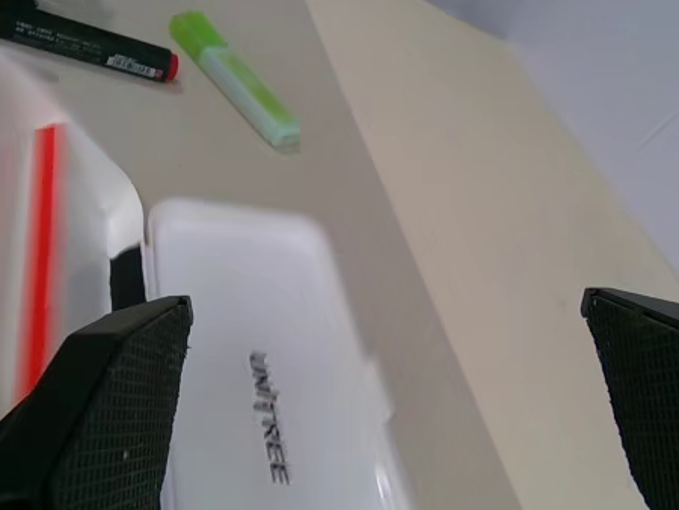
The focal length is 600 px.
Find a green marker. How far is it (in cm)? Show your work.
Position in the image: (192, 30)
Opposite edges: (178, 15), (295, 145)
Size in pixels = √((295 - 178)² + (145 - 15)²) = 175 px
True size ≈ 11.1 cm
Depth = focal length · true size / size in pixels = 600 · 11.1 / 175 = 38.1 cm
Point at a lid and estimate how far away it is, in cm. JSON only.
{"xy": [276, 400], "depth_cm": 23.9}
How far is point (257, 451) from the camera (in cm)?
21.9
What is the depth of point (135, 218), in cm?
24.4
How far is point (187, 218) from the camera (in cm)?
27.8
